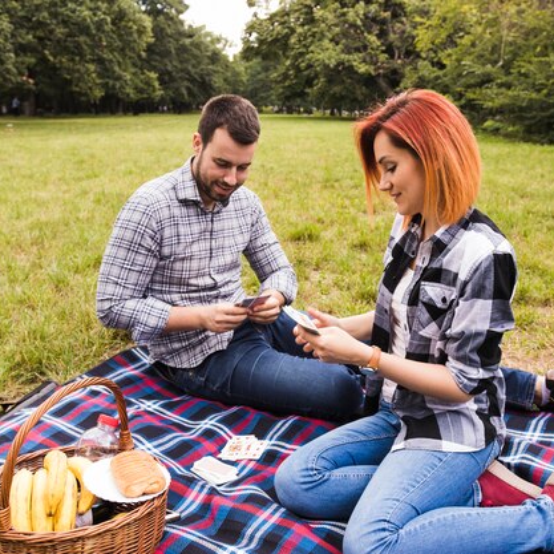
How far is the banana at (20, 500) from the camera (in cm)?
199.2
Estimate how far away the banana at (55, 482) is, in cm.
208.4
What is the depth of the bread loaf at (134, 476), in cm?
215.0
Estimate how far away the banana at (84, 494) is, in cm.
219.5
